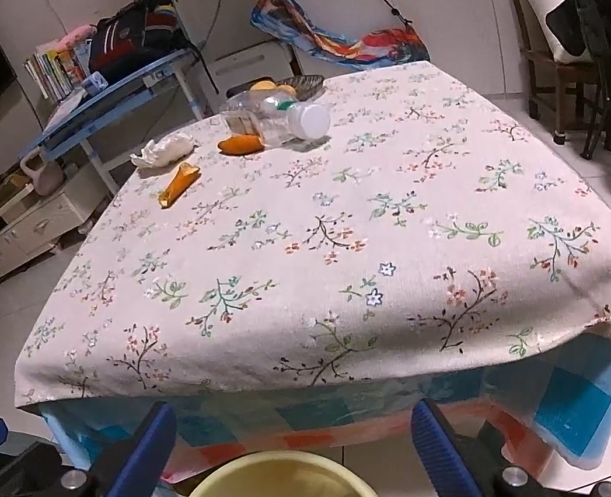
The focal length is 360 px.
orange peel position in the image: column 178, row 184
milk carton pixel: no milk carton in this image
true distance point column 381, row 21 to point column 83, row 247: 1.220 m
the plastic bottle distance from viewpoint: 0.360 m
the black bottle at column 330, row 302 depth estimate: no black bottle in view
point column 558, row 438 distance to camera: 0.194 m
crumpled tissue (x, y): column 163, row 152
